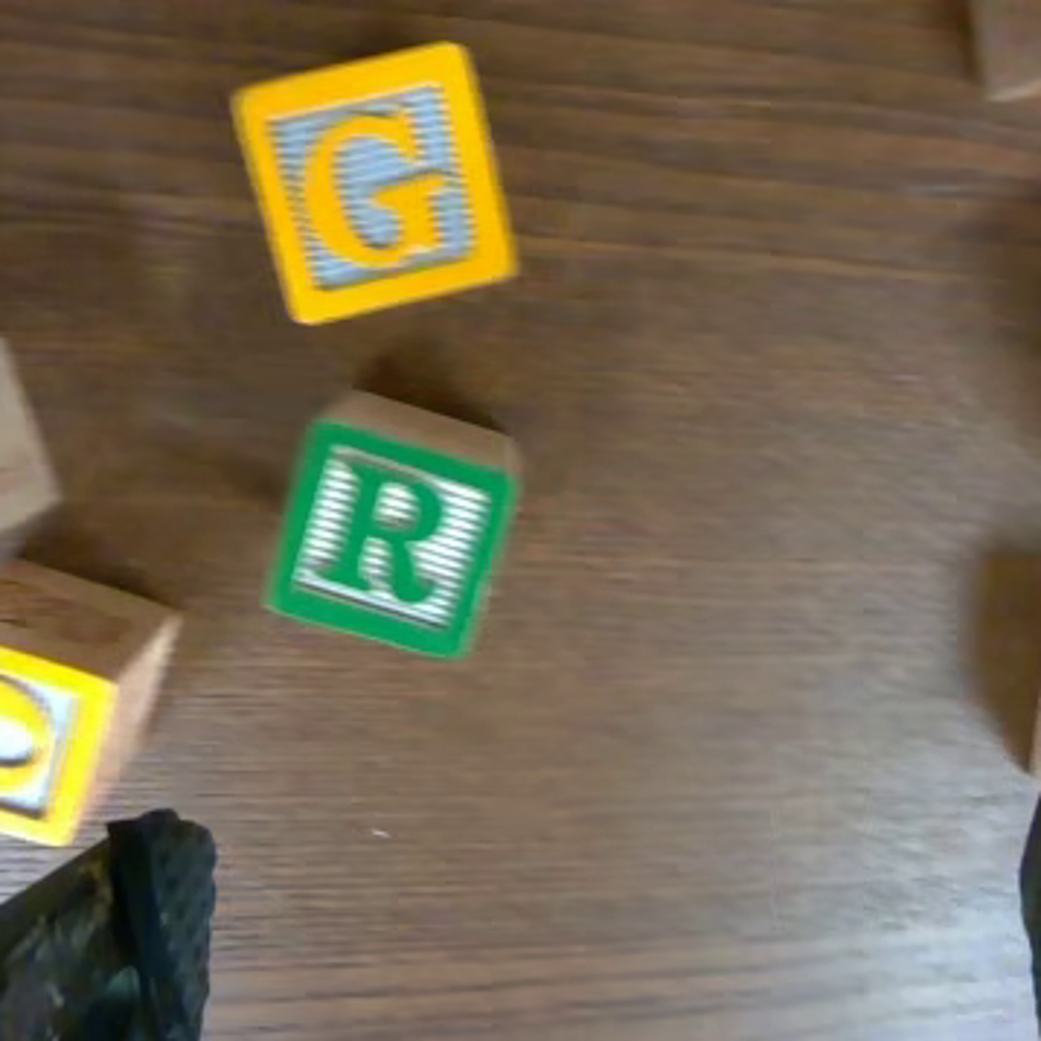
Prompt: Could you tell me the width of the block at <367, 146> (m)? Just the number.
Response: 0.031

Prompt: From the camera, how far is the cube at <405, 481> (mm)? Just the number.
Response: 134

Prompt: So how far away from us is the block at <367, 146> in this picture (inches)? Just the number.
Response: 4.8

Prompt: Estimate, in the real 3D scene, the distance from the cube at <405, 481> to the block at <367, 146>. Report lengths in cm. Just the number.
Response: 4.5

